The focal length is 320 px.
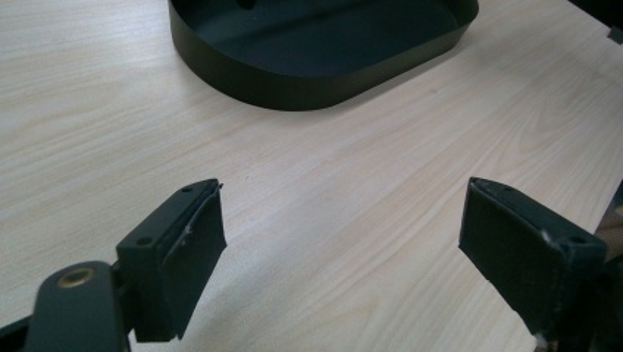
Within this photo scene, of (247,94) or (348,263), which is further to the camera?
(247,94)

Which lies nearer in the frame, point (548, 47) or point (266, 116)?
point (266, 116)

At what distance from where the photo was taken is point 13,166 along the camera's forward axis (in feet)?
0.479

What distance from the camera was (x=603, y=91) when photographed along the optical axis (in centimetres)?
33.7

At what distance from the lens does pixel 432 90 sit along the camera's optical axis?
0.259 m

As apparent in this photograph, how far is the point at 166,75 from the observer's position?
19.7 centimetres

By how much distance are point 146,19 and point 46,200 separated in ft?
0.462

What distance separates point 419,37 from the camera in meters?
0.296

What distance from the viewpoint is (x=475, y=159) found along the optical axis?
0.228 meters

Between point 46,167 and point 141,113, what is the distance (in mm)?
52

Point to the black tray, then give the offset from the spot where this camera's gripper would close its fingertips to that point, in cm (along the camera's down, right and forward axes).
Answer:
[309,84], offset (-6.2, -1.1, 7.6)

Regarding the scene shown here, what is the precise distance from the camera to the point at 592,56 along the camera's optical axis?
14.95 inches

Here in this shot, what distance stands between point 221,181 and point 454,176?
0.496 ft

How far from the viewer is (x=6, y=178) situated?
0.143 m

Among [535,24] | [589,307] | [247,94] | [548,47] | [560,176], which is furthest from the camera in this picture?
[535,24]

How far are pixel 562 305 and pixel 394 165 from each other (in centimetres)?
14.7

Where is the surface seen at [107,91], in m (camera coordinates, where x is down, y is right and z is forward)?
(-0.048, -0.116, 0.180)

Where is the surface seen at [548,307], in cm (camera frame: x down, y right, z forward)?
(2.7, 4.9, 6.5)
